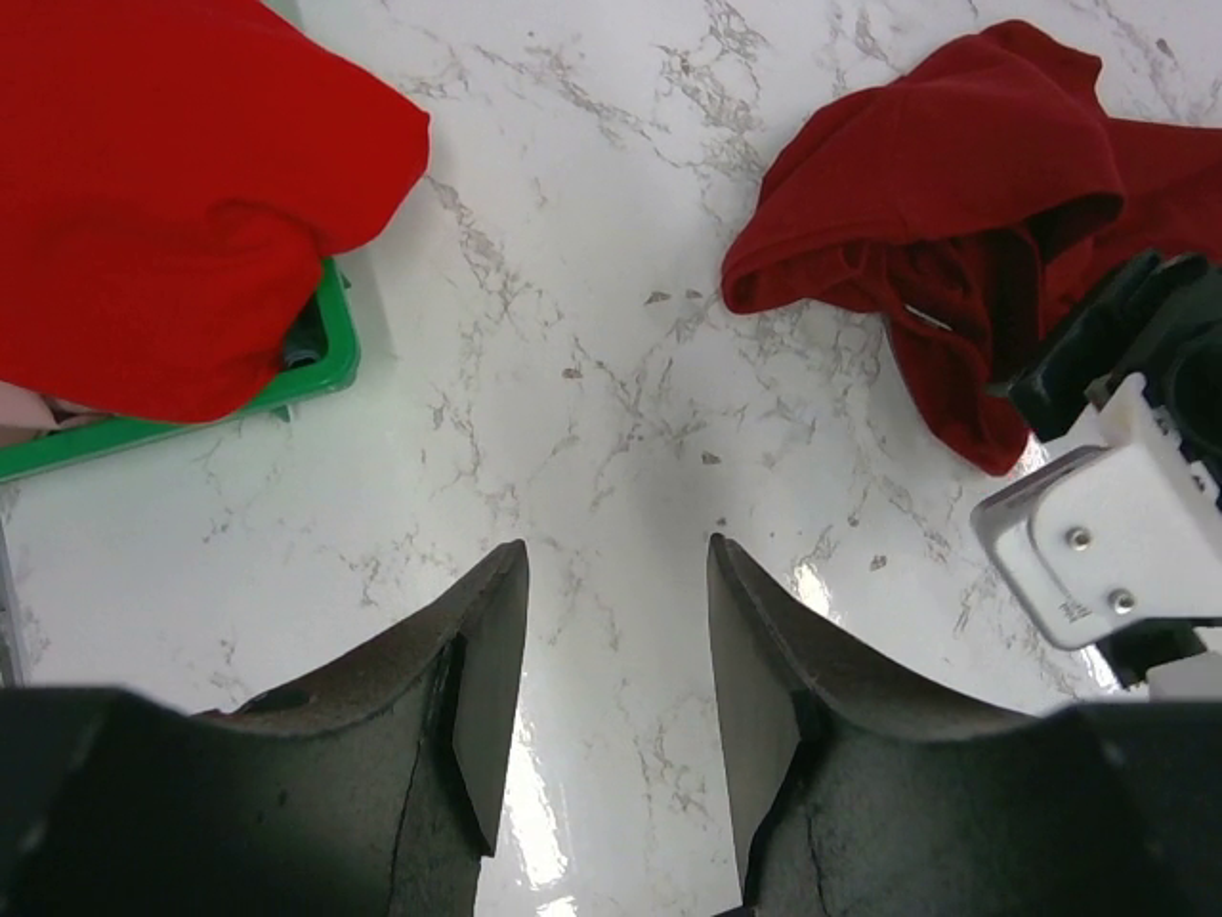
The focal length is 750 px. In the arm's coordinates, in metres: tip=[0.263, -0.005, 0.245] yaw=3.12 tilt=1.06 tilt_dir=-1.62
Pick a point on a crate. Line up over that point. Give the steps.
Crate: at (327, 365)
Where the gripper would land: (594, 579)
Gap right in the image ≈ -0.118 m
Gap up in the image ≈ 0.089 m
Image right, in the arm's axes = (cos(yaw), sin(yaw)) = (cos(3.12), sin(3.12)) = (-1.000, 0.022)
Image up, in the arm's axes = (-sin(yaw), cos(yaw)) = (-0.022, -1.000)
Move = gap right * image right + gap up * image up = -0.118 * (-1.000, 0.022) + 0.089 * (-0.022, -1.000) = (0.116, -0.092) m
Target = tip + move = (0.263, -0.005) + (0.116, -0.092) = (0.379, -0.097) m
Length of the move = sqrt(0.116^2 + (-0.092)^2) = 0.148 m
Lined up before the move (within 0.02 m)? 0.148 >= 0.02, so no
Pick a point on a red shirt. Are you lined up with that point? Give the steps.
Red shirt: at (174, 191)
Where the gripper would land: (594, 579)
Gap right in the image ≈ -0.153 m
Gap up in the image ≈ 0.133 m
Image right, in the arm's axes = (cos(yaw), sin(yaw)) = (cos(3.12), sin(3.12)) = (-1.000, 0.022)
Image up, in the arm's axes = (-sin(yaw), cos(yaw)) = (-0.022, -1.000)
Move = gap right * image right + gap up * image up = -0.153 * (-1.000, 0.022) + 0.133 * (-0.022, -1.000) = (0.150, -0.136) m
Target = tip + move = (0.263, -0.005) + (0.150, -0.136) = (0.413, -0.141) m
Length of the move = sqrt(0.150^2 + (-0.136)^2) = 0.202 m
Lined up (within 0.02 m)? 0.202 >= 0.02, so no
